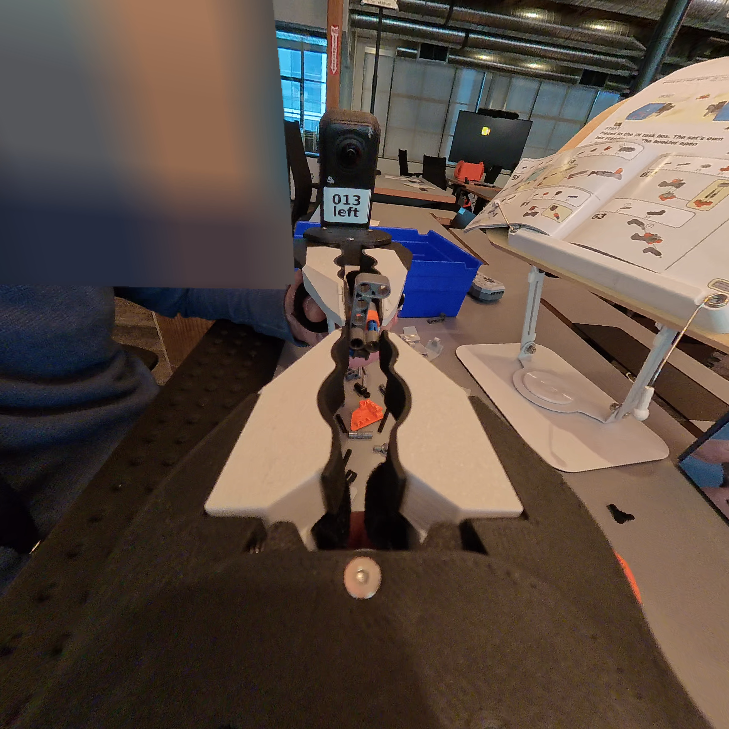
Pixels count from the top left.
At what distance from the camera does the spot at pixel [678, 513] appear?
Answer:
Looks like 0.277 meters.
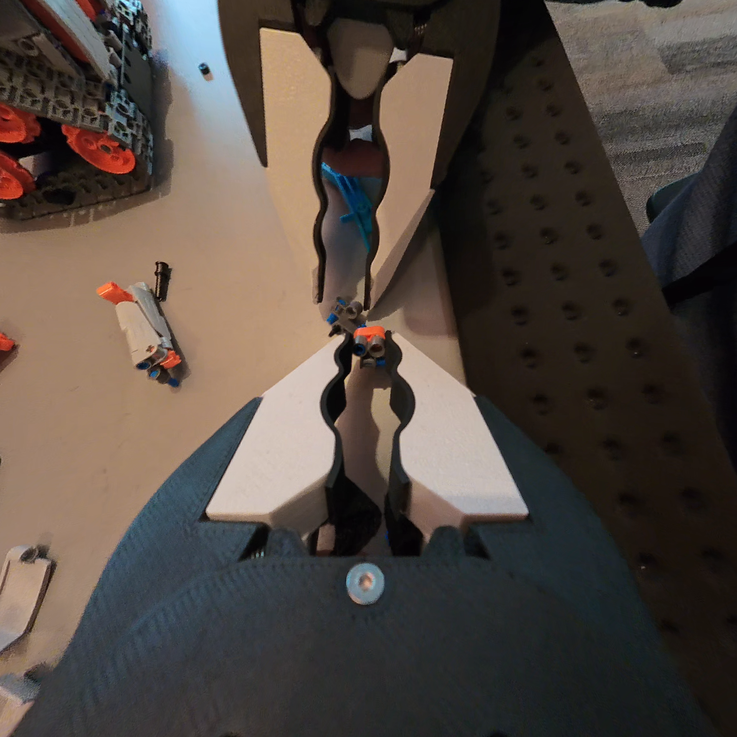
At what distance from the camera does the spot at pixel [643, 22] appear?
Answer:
Looks like 1.281 meters.
